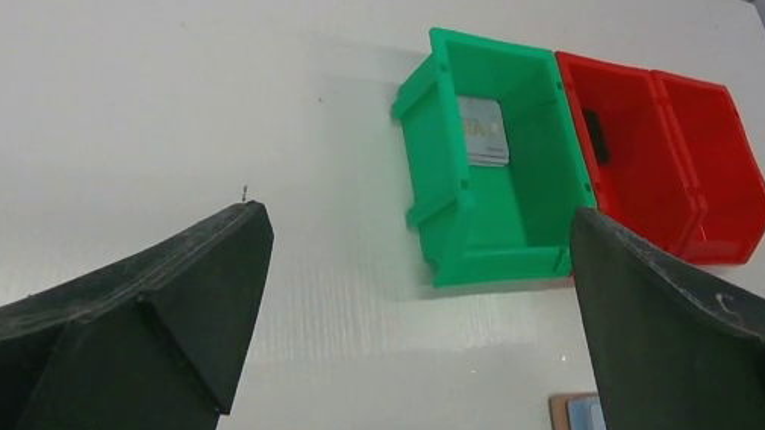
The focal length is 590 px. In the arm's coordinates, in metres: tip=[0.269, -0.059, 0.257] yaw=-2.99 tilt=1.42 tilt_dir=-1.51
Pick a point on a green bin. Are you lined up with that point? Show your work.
Green bin: at (493, 224)
Going straight down, the gripper lands at: (215, 344)
Offset right in the picture ≈ 0.195 m
Offset up in the picture ≈ 0.109 m
Picture right, in the arm's axes = (cos(yaw), sin(yaw)) = (cos(-2.99), sin(-2.99)) = (-0.989, -0.151)
Picture up, in the arm's axes = (-sin(yaw), cos(yaw)) = (0.151, -0.989)
Move = offset right × picture right + offset up × picture up = 0.195 × (-0.989, -0.151) + 0.109 × (0.151, -0.989) = (-0.176, -0.137) m
Target = tip + move = (0.269, -0.059) + (-0.176, -0.137) = (0.093, -0.196) m
Length of the move = √((-0.176)² + (-0.137)²) = 0.223 m
Lined up (within 0.02 m)? 0.223 ≥ 0.02, so no
